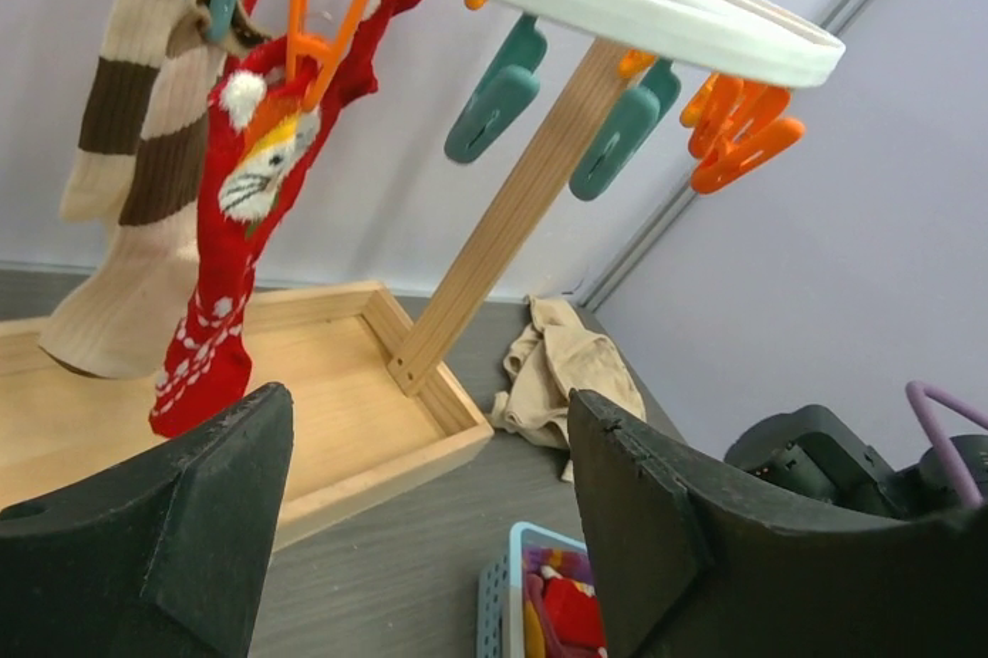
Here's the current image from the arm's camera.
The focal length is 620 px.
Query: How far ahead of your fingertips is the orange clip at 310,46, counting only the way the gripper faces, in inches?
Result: Approx. 5.5 inches
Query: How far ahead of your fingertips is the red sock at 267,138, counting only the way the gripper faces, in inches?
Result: Approx. 5.0 inches
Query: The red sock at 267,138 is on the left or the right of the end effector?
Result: Left
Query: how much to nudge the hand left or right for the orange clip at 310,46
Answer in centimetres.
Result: Left 4.4 centimetres
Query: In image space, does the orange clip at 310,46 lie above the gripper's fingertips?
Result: Yes
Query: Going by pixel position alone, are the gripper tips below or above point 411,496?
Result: Above
